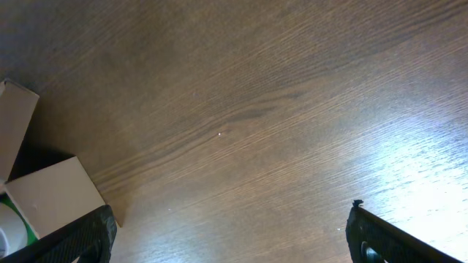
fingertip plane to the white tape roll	16.5 cm
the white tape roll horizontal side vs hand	left
